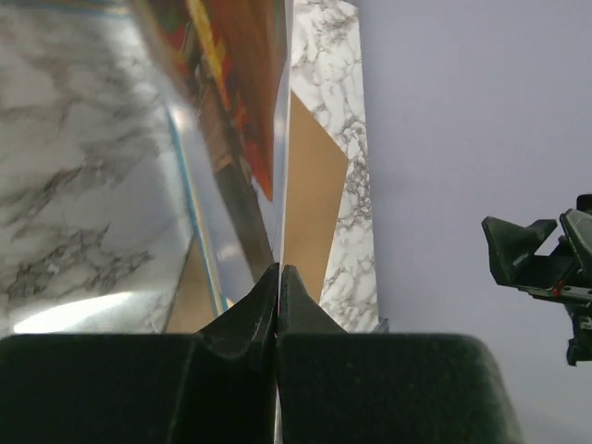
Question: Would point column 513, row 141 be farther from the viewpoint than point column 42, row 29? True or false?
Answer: true

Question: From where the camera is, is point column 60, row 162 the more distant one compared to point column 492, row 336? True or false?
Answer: false

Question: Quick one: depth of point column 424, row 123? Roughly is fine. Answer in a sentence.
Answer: The estimated depth of point column 424, row 123 from the camera is 74 centimeters.

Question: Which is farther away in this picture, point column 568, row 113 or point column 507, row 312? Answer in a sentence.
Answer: Of point column 568, row 113 and point column 507, row 312, the one with the larger depth is point column 507, row 312.

